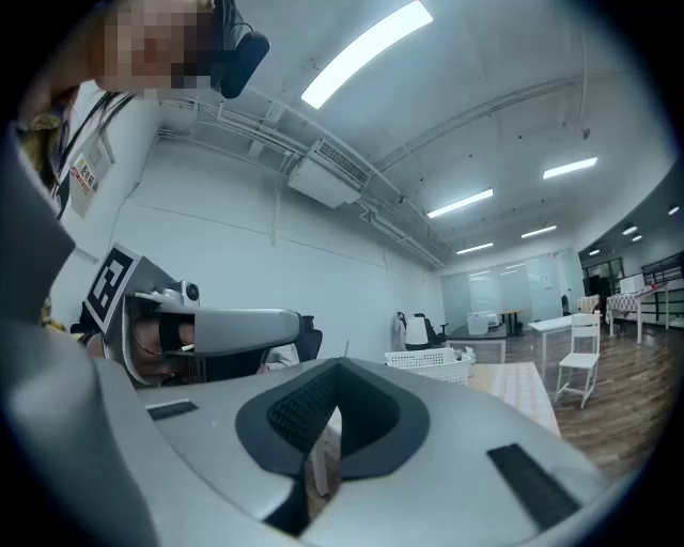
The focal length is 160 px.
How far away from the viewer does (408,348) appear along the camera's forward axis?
2786 millimetres

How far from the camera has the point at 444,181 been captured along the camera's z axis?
8.380 feet

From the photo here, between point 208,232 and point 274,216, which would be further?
point 274,216

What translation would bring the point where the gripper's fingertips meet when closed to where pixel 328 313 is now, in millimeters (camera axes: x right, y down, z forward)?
(-197, 514, 2033)

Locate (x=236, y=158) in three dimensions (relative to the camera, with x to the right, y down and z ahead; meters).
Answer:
(-1.364, -1.451, 1.568)

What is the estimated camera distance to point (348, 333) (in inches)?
90.92

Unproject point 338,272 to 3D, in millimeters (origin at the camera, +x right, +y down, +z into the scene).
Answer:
(-80, 13, 2411)

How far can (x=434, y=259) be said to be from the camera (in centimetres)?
455.1

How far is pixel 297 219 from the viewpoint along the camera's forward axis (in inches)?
82.25

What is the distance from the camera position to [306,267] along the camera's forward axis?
2.046 m

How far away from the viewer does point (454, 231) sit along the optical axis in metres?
4.566

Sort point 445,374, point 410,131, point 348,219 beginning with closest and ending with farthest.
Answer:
1. point 445,374
2. point 410,131
3. point 348,219

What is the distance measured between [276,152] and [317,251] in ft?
5.032

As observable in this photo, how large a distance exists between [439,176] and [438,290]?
4191mm

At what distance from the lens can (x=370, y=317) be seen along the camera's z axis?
2.690 m

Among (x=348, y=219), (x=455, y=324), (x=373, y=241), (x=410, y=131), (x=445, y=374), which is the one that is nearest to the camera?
(x=445, y=374)

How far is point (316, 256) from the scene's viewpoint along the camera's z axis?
86.50 inches

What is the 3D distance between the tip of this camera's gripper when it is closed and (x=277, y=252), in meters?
1.889

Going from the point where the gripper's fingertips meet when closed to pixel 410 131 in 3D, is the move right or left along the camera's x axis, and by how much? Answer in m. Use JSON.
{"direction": "right", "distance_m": 0.859}

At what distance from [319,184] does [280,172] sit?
0.568 m

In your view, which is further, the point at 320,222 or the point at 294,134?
the point at 320,222

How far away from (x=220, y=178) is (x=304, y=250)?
135.7 centimetres

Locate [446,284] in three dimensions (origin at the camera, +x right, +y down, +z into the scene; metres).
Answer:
(3.774, 0.466, 5.310)

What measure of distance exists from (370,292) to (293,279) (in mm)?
1460

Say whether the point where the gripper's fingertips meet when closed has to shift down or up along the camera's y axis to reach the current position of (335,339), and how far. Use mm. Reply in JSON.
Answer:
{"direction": "down", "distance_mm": 877}

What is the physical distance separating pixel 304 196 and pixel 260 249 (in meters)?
1.102

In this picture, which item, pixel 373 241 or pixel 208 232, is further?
pixel 373 241
